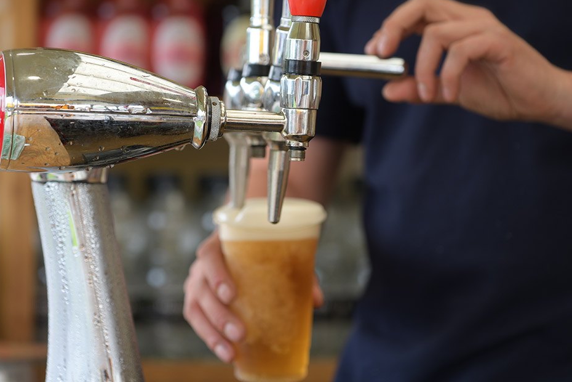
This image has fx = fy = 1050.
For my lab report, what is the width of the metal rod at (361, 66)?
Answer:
~0.8 in.
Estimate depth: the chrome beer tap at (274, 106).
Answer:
~33.2 in.
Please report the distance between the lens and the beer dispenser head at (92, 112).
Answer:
~30.0 in.
